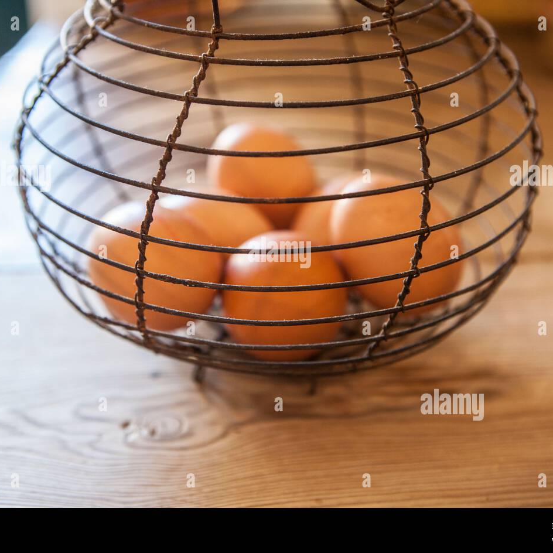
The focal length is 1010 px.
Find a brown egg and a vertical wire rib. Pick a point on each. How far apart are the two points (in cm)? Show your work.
Brown egg: at (394, 251), depth: about 40.3 cm
Vertical wire rib: at (161, 177), depth: about 35.2 cm
Difference in the image plane: about 9.0 cm
Depth difference = 40.3 - 35.2 = 5.1 cm
Total distance = sqrt(difference in the image plane^2 + depth difference^2) = sqrt(9.0^2 + 5.1^2) = 10.3 cm
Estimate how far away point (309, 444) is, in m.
0.410
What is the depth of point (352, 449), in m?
0.408
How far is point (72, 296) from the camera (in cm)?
48.8
